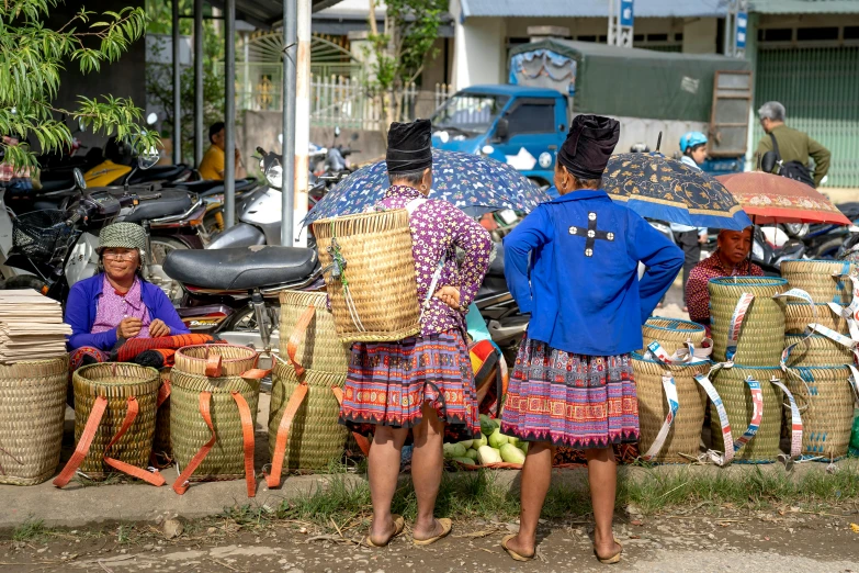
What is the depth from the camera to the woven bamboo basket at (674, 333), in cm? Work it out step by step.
Edges: (642, 330), (706, 337)
Actual size across the line of sight ≈ 33.8 cm
Size in pixels = √((706 − 642)² + (337 − 330)²) = 64 px
Focal length ≈ 960 px
Depth = focal length × actual size ÷ size in pixels = 960 × 33.8 ÷ 64 = 507.0 cm
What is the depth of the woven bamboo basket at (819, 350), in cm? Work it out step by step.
Edges: (788, 352), (852, 352)
Actual size across the line of sight ≈ 34.5 cm
Size in pixels = 852 − 788 = 64 px
Depth = focal length × actual size ÷ size in pixels = 960 × 34.5 ÷ 64 = 517.5 cm
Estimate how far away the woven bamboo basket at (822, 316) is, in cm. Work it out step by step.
Edges: (785, 318), (845, 318)
Actual size across the line of sight ≈ 32.8 cm
Size in pixels = 845 − 785 = 60 px
Depth = focal length × actual size ÷ size in pixels = 960 × 32.8 ÷ 60 = 524.8 cm
